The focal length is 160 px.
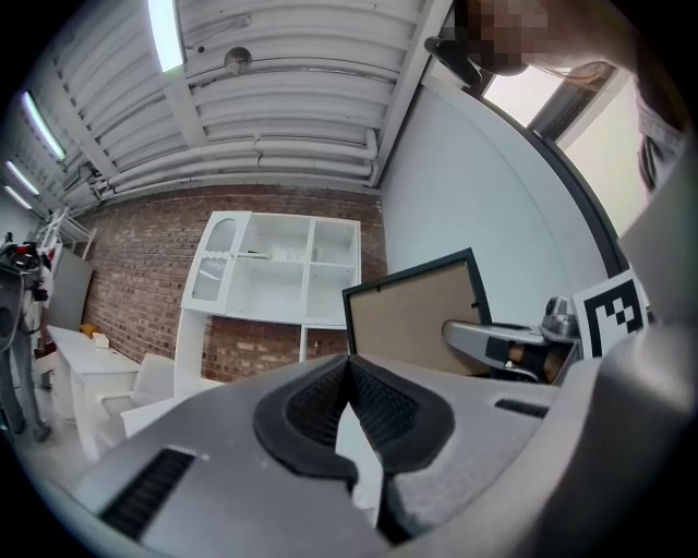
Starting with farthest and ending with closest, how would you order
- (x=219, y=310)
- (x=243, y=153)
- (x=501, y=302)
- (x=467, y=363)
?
(x=243, y=153), (x=219, y=310), (x=501, y=302), (x=467, y=363)

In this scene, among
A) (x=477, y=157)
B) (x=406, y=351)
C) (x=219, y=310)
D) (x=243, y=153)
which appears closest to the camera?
(x=406, y=351)

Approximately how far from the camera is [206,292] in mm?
726

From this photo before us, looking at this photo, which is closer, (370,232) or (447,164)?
(447,164)

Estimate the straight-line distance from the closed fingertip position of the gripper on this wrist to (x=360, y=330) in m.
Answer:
0.125

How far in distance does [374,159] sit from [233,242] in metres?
1.392

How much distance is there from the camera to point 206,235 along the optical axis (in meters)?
0.821

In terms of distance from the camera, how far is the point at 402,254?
3.834 feet

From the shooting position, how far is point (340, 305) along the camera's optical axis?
110.9cm

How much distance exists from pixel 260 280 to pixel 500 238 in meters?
1.311

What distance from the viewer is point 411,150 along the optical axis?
3.489 feet

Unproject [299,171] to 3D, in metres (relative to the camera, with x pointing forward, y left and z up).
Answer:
(1.365, 0.474, 0.999)

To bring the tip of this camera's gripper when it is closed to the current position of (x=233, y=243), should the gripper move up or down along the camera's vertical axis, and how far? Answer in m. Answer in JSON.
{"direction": "up", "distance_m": 0.249}

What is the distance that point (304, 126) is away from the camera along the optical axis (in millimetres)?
1190

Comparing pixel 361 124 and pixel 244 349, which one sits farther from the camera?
pixel 361 124

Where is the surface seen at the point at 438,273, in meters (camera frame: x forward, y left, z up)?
(0.181, -0.106, 0.005)

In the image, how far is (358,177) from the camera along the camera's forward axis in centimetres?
146.0

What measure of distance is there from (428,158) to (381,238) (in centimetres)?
76.0

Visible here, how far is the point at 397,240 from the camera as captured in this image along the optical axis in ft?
4.117

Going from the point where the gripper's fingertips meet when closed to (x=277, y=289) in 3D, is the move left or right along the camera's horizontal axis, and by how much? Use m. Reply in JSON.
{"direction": "left", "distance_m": 0.493}

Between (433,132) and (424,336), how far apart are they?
1262 millimetres

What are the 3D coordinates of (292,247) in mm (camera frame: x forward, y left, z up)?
(1158, 415, 214)

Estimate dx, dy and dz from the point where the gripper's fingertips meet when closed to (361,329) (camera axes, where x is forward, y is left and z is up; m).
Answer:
(0.122, -0.009, -0.023)

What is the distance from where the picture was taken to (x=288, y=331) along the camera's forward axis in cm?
103.8

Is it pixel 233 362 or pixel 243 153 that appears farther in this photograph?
pixel 243 153

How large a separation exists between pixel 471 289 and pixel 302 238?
3.887 ft

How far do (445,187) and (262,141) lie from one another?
1401 mm
